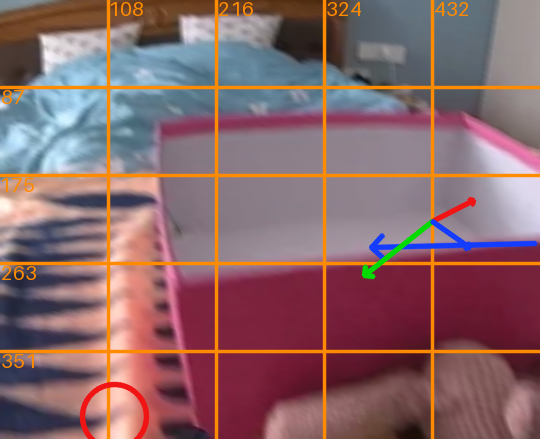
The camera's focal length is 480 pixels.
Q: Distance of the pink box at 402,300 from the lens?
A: Approximately 22 cm.
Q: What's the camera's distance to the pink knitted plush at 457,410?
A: Approximately 18 cm.
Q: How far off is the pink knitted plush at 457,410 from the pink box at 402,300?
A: Approximately 6 cm.
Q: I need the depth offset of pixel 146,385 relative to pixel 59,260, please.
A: Approximately -14 cm.
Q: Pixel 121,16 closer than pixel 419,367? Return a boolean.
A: False
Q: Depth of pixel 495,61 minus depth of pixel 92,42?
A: Approximately 47 cm.
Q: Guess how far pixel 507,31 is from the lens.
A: Approximately 217 cm.
